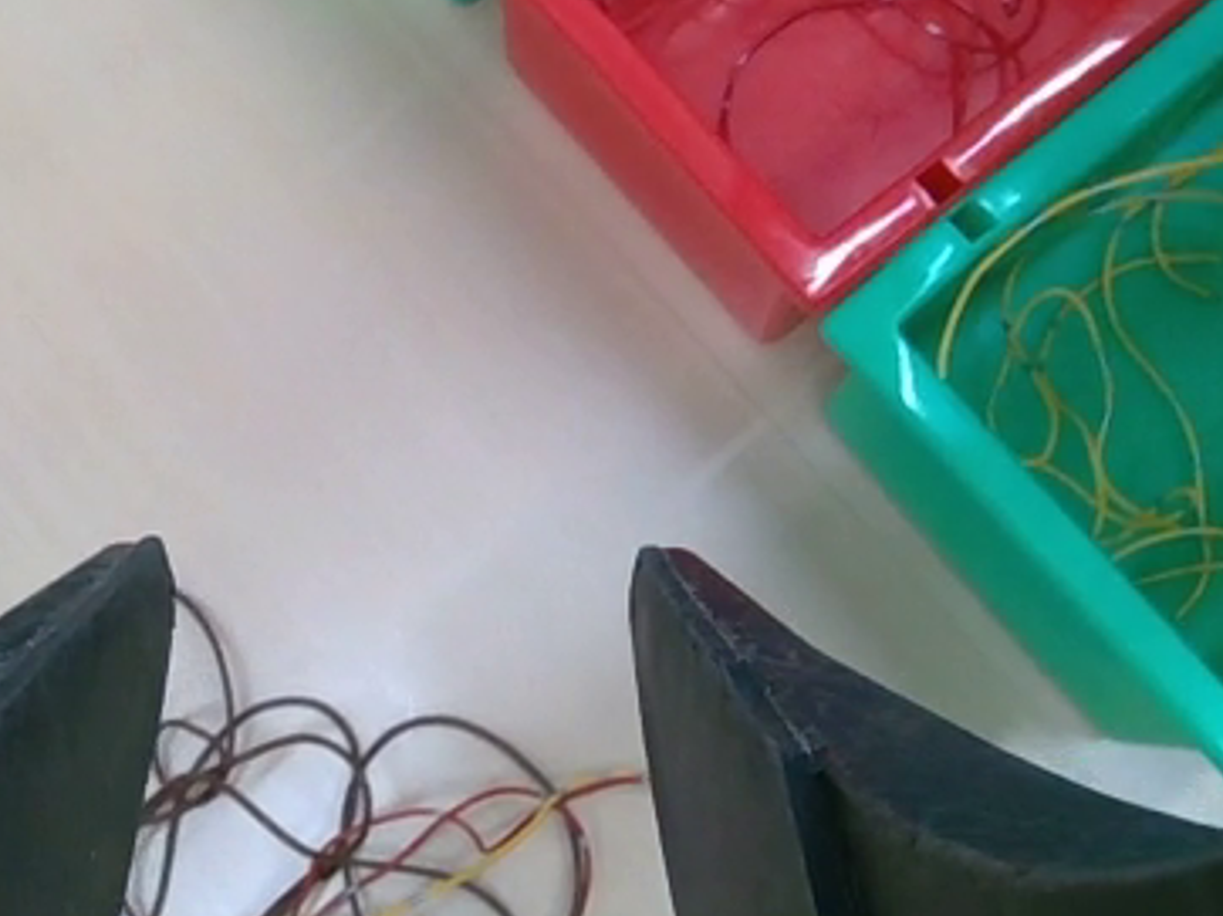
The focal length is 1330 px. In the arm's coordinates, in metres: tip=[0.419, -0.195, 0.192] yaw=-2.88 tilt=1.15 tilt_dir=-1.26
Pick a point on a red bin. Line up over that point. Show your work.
Red bin: at (626, 86)
Spot straight below the gripper: (506, 676)
Offset right in the image ≈ 0.032 m
Offset up in the image ≈ 0.107 m
Image right, in the arm's axes = (cos(yaw), sin(yaw)) = (cos(-2.88), sin(-2.88)) = (-0.966, -0.259)
Image up, in the arm's axes = (-sin(yaw), cos(yaw)) = (0.259, -0.966)
Move = offset right × image right + offset up × image up = 0.032 × (-0.966, -0.259) + 0.107 × (0.259, -0.966) = (-0.003, -0.112) m
Target = tip + move = (0.419, -0.195) + (-0.003, -0.112) = (0.416, -0.307) m
Distance to move = √((-0.003)² + (-0.112)²) = 0.112 m
Lined up before moving (within 0.02 m)? 0.112 ≥ 0.02, so no
